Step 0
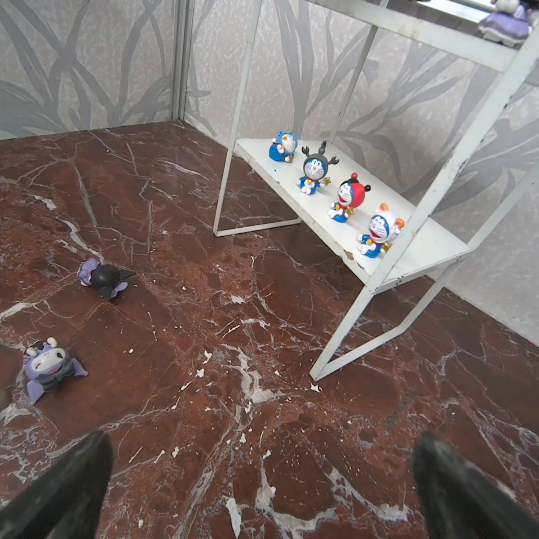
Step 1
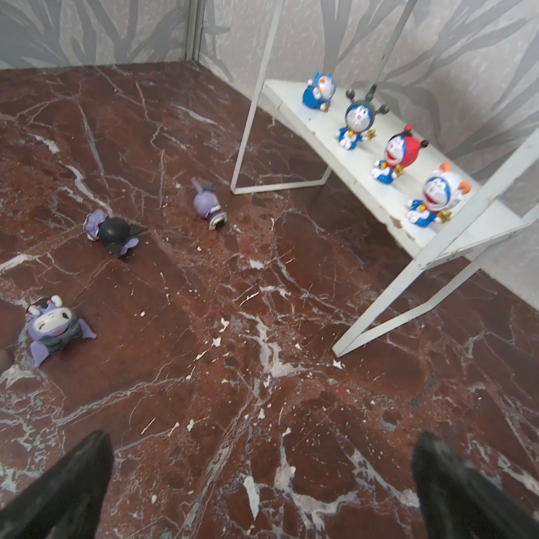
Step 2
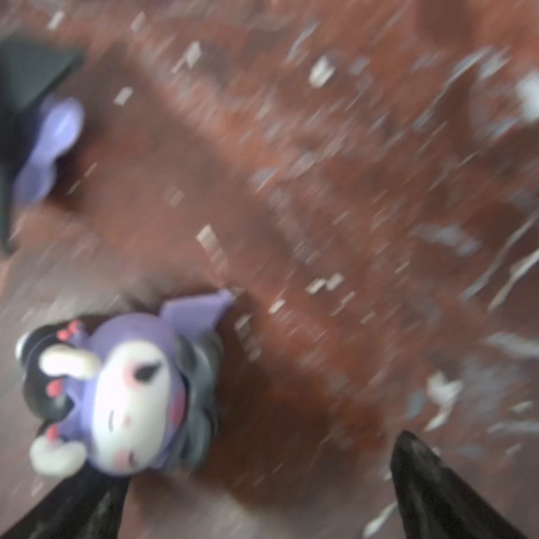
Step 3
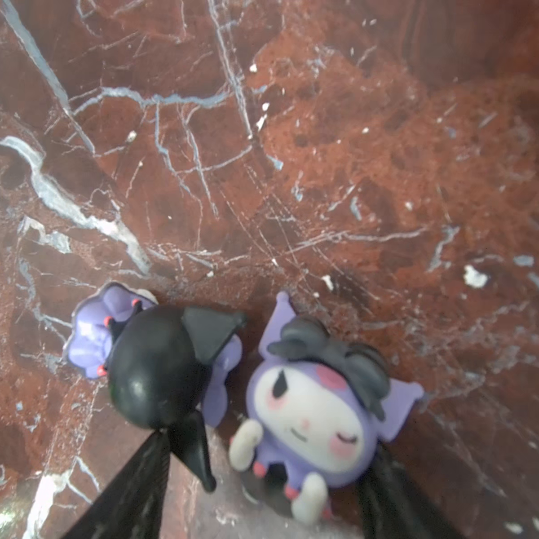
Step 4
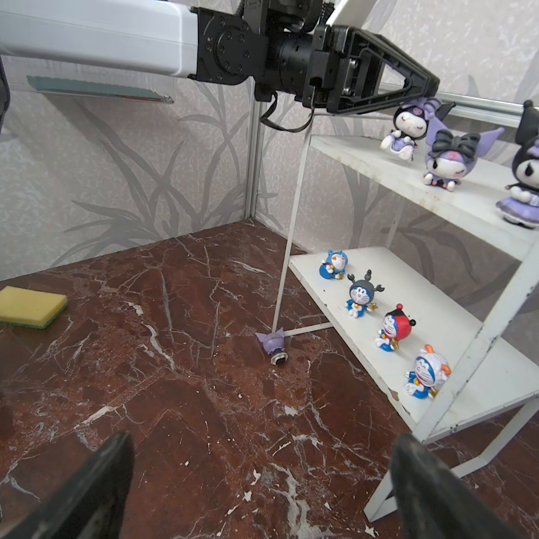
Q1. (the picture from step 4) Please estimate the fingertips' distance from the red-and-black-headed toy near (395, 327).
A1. approximately 27.1 cm

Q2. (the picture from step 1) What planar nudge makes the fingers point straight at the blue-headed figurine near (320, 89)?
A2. 7.7 cm to the right / 10.6 cm up

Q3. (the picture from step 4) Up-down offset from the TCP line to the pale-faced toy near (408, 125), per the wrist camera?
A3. 7.5 cm up

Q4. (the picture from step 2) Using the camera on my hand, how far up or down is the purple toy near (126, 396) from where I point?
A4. 3.6 cm up

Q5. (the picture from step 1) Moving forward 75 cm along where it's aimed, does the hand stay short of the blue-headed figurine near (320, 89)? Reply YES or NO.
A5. NO

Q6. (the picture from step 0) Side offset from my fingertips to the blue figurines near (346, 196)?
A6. 9.7 cm to the right

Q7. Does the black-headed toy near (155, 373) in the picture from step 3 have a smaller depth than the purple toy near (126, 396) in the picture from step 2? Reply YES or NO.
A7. NO

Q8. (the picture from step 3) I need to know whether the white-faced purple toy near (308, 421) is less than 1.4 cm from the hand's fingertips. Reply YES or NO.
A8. NO

